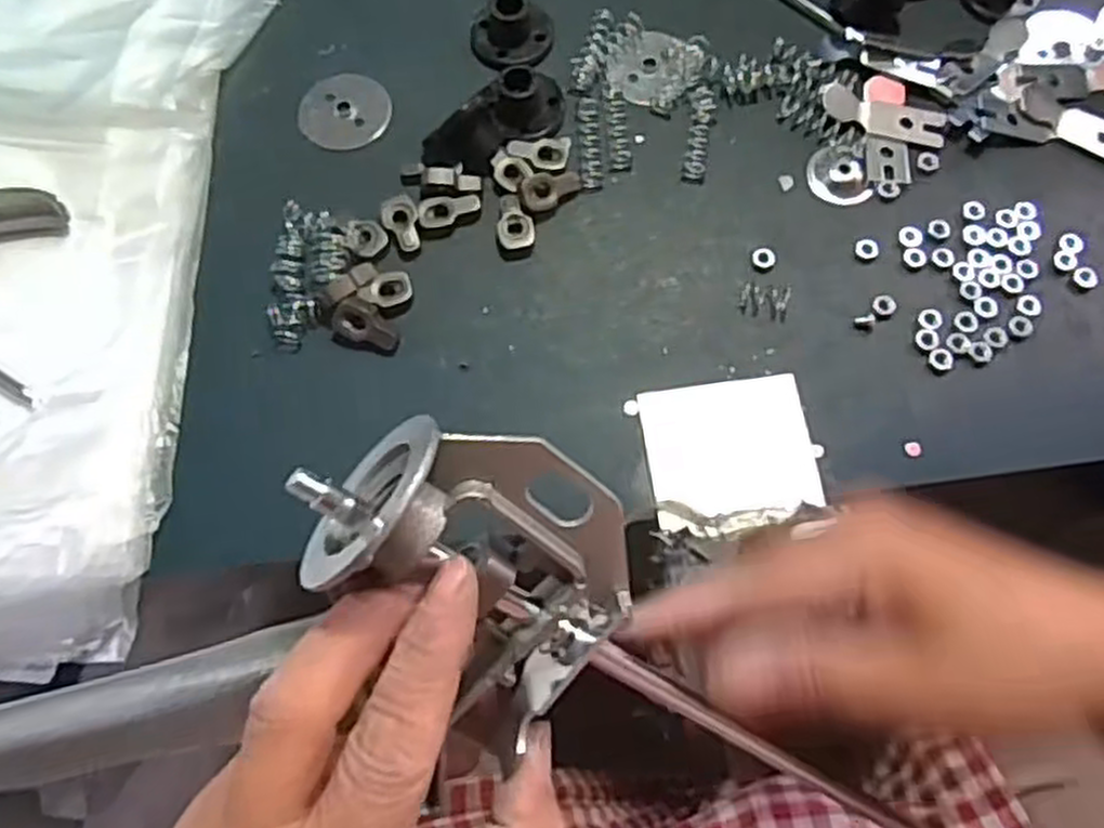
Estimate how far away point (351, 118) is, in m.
0.440
